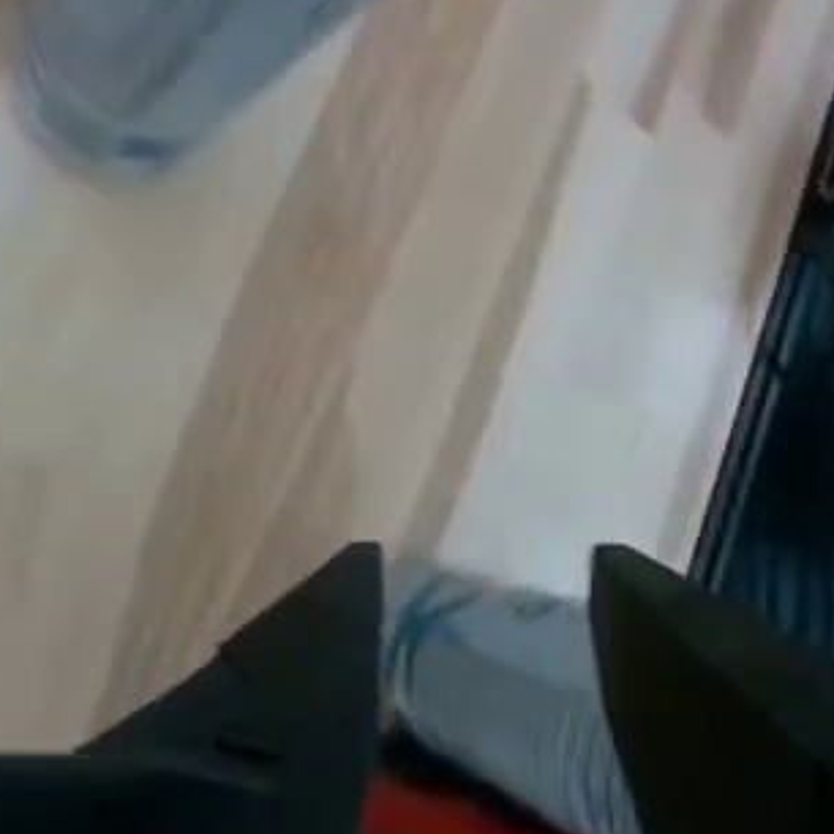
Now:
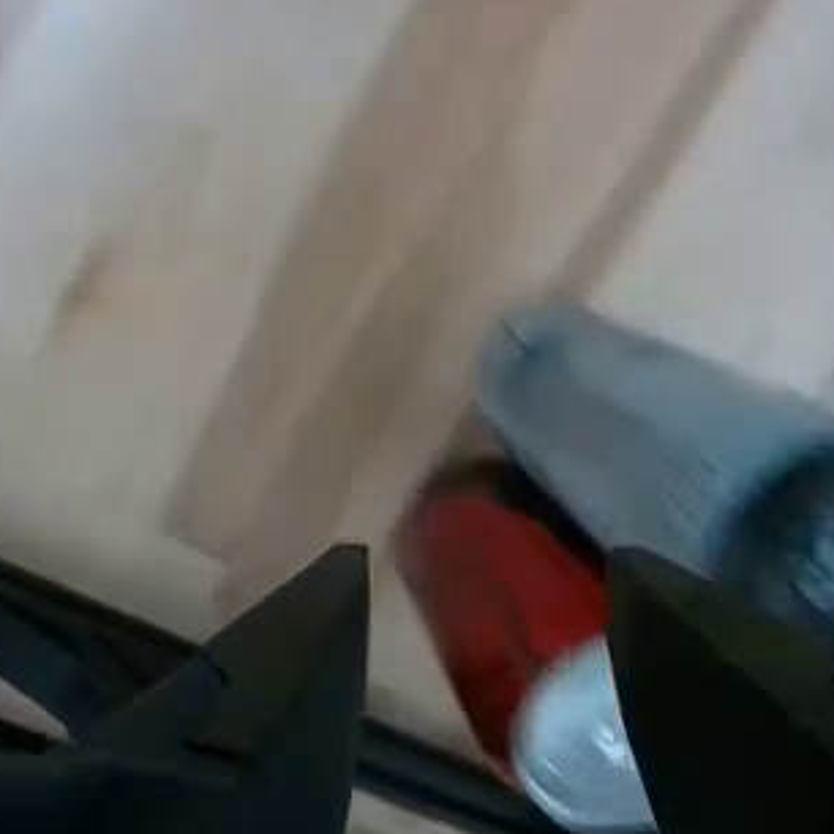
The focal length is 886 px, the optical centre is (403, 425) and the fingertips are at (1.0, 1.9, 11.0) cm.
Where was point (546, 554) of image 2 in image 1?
out of view
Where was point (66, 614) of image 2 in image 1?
out of view
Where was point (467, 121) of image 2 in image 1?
[301, 410]
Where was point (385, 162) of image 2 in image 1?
[231, 454]
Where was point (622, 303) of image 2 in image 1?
[466, 550]
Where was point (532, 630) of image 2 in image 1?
out of view
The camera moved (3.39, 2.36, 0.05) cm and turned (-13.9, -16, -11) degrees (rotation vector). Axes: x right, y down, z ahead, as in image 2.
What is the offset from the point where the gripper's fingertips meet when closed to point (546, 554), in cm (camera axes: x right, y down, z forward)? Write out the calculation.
Same point in image 1: out of view, so can't triangulate
Depth by eye ≈ 24.8 cm
Right of the camera = (x - centre x) * depth / focal length = (546 - 403) * 24.8 / 886 = 4.0 cm
Down from the camera = (y - centre y) * depth / focal length = (554 - 425) * 24.8 / 886 = 3.6 cm
Offset = (right, down, depth) - fingertips = (4.0, 3.6, 24.8) - (1.0, 1.9, 11.0) = (3.0, 1.7, 13.8) cm
Is that point where the fingertips would close? no
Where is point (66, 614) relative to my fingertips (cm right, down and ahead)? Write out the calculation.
Same point in image 1: out of view, so can't triangulate
Depth by eye ≈ 29.0 cm
Right of the camera = (x - centre x) * depth / focal length = (66 - 403) * 29.0 / 886 = -11.0 cm
Down from the camera = (y - centre y) * depth / focal length = (614 - 425) * 29.0 / 886 = 6.2 cm
Offset = (right, down, depth) - fingertips = (-11.0, 6.2, 29.0) - (1.0, 1.9, 11.0) = (-12.0, 4.3, 18.0) cm
Is that point where the fingertips would close? no
